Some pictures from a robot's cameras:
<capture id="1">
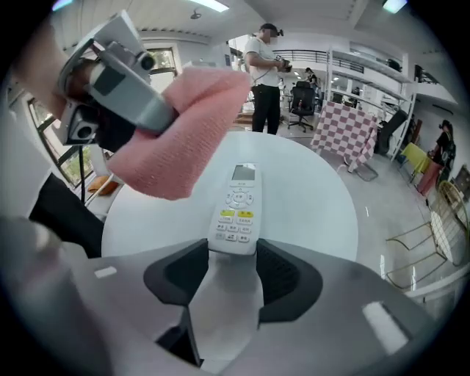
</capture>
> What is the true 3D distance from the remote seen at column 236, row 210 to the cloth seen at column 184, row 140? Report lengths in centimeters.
~8 cm.
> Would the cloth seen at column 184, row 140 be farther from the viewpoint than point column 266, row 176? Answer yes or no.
No.
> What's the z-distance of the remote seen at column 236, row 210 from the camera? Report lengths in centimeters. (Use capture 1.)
~10 cm.
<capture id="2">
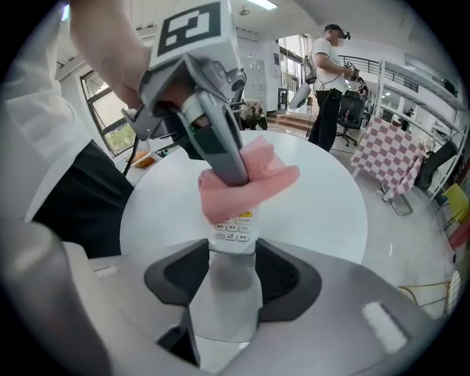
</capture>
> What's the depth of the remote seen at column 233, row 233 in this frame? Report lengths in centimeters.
~10 cm.
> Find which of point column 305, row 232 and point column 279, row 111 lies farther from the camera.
Point column 279, row 111.
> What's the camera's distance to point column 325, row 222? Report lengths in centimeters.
~12 cm.
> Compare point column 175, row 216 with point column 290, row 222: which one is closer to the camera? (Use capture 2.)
Point column 290, row 222.
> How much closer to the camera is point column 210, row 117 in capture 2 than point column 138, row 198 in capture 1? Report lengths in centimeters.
12 cm.
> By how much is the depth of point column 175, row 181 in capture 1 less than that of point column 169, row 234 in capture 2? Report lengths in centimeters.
5 cm.
